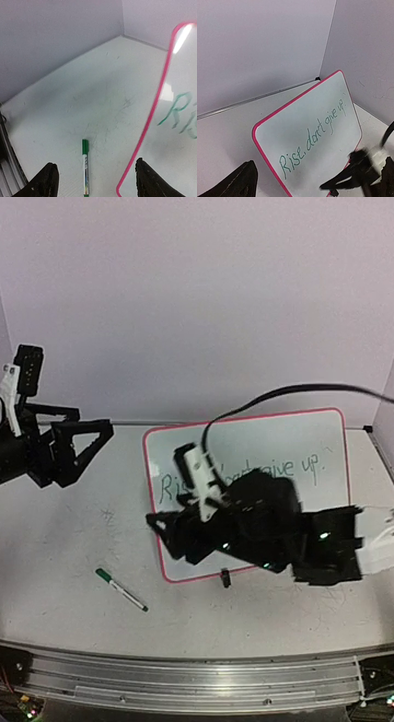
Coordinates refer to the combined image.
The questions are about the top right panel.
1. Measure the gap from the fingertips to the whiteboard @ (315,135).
Estimated at 12.8 in.
